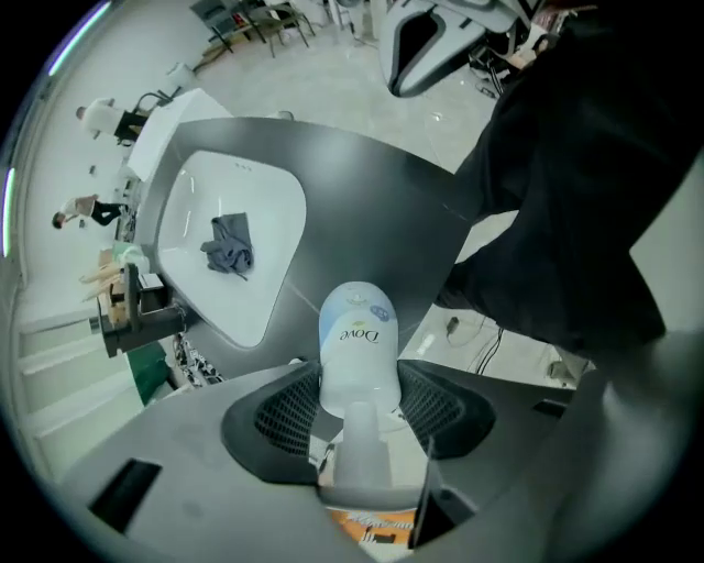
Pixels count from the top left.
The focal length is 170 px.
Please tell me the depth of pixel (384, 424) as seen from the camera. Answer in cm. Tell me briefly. Pixel (384, 424) lies at roughly 105.3 cm from the camera.
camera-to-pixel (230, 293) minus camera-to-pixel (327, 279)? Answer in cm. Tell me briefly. Depth-wise, pixel (230, 293) exceeds pixel (327, 279) by 13.6 cm.
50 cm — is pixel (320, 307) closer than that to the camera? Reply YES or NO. YES
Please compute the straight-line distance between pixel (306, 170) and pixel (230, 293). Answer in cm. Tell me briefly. Straight-line distance, pixel (306, 170) to pixel (230, 293): 32.3 cm.
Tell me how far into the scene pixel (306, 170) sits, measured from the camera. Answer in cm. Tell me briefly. The photo places pixel (306, 170) at a depth of 19.2 cm.
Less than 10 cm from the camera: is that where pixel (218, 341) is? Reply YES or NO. NO
